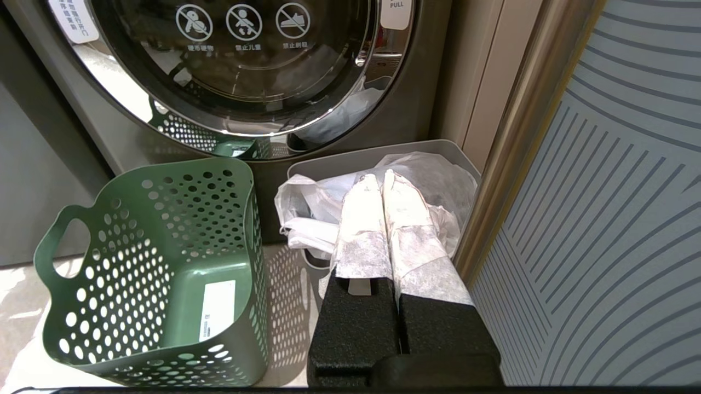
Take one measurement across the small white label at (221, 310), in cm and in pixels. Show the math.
Actual size ≈ 7.3 cm
Endpoints: (202, 309), (234, 312)
Size in pixels = √((234 - 202)² + (312 - 309)²) = 32 px
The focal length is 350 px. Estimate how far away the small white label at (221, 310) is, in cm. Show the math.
Distance = focal length · actual size / size in pixels = 350 · 7.3 / 32 = 79.8 cm
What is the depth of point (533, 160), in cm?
34.5
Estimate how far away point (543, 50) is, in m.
0.26
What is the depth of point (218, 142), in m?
0.67
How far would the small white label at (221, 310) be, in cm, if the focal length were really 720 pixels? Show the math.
Distance = focal length · actual size / size in pixels = 720 · 7.3 / 32 = 164.2 cm
